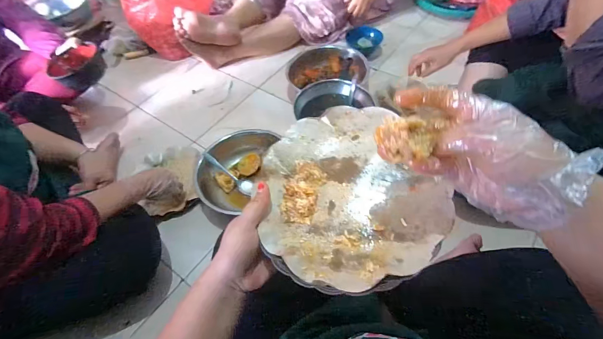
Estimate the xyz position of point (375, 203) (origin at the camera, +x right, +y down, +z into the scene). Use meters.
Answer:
(0.086, 0.040, 0.360)

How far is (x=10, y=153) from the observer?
556mm

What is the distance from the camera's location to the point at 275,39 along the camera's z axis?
1.133 m

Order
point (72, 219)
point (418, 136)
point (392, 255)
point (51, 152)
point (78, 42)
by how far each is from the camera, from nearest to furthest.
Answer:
point (418, 136), point (392, 255), point (72, 219), point (51, 152), point (78, 42)

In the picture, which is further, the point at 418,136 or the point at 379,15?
the point at 379,15

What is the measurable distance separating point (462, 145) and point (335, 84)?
1.960 feet

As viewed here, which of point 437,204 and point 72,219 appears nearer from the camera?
point 437,204

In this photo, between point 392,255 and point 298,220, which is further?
point 298,220

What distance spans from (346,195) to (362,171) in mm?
37

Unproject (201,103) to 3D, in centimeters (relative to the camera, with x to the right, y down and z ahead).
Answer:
(-33.6, -22.1, 105.0)

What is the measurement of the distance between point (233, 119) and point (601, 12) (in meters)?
0.871

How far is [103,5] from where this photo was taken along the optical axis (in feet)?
4.836

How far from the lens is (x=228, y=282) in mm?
343

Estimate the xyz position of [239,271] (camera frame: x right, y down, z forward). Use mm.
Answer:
(-70, 113, 347)

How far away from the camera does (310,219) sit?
0.367 meters

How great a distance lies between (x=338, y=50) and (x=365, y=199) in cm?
76.0

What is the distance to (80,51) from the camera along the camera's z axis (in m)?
0.864

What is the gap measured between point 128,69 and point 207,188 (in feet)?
3.488

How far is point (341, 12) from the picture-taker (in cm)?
115.8

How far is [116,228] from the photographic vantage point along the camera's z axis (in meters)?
0.631

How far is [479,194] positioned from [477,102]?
0.080 meters

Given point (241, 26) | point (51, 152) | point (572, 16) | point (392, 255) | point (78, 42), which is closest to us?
point (392, 255)

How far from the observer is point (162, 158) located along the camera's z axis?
0.889 m
